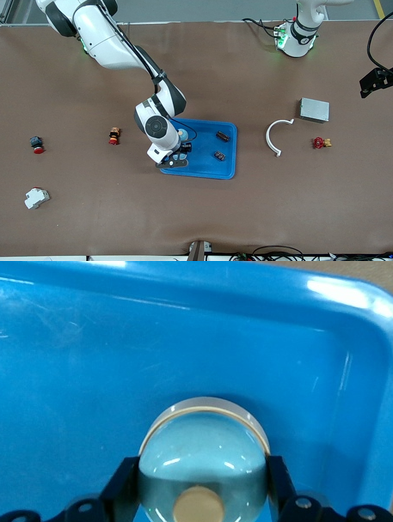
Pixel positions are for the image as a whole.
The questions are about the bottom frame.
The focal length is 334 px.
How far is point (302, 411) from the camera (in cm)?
17.1
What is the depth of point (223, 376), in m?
0.174
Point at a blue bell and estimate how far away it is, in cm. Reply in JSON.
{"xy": [203, 472], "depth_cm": 12.9}
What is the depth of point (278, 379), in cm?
17.0
